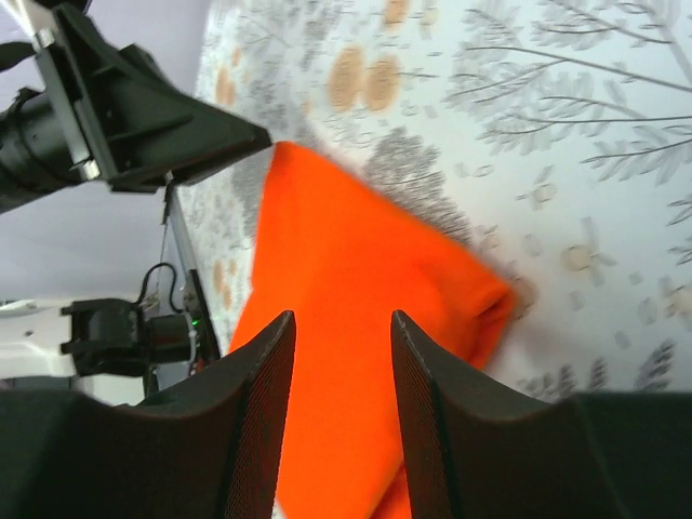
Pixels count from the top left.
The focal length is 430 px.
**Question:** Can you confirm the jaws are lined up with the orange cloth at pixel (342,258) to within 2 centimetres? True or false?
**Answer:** false

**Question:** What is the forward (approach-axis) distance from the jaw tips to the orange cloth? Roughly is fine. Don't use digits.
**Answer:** seven centimetres

